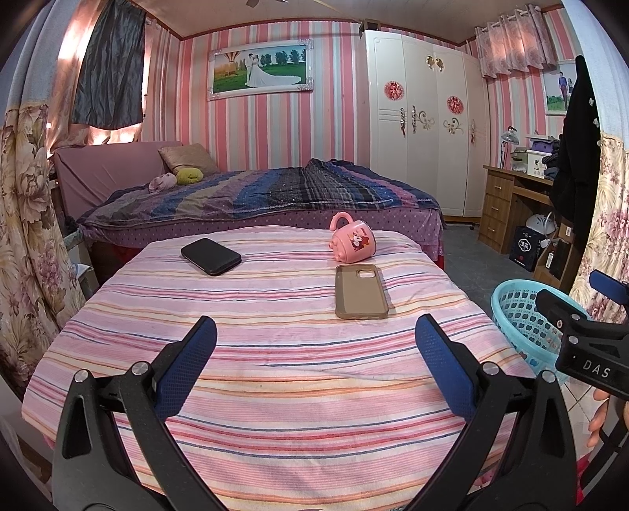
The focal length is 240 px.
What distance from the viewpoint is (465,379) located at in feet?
0.199

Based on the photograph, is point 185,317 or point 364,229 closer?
point 185,317

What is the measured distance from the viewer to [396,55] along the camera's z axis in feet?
5.896

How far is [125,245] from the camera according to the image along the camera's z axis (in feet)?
3.310

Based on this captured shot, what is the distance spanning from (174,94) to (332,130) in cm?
214.0

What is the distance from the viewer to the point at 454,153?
2185mm

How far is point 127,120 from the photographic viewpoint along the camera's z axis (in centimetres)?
140.0

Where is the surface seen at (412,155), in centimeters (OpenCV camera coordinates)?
(99.5, -96.1, 220.5)

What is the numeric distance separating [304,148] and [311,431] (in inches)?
114.46

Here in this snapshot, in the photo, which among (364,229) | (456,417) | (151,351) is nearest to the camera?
(456,417)

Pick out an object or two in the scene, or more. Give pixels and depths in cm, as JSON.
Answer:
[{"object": "table", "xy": [275, 353], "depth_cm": 26.2}, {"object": "tan phone case", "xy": [360, 291], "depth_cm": 37.6}, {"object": "black phone", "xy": [211, 256], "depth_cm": 47.5}, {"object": "pink mug", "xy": [353, 242], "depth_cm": 44.8}]

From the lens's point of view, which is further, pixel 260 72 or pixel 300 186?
pixel 260 72

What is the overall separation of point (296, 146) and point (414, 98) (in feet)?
4.858

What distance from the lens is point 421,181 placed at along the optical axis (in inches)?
90.73

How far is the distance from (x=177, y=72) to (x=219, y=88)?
0.727 meters

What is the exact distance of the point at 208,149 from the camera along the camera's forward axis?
2.660 metres

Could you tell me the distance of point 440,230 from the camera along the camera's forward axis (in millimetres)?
1021

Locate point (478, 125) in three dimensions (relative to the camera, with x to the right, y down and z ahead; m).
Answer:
(1.889, -1.442, 2.055)
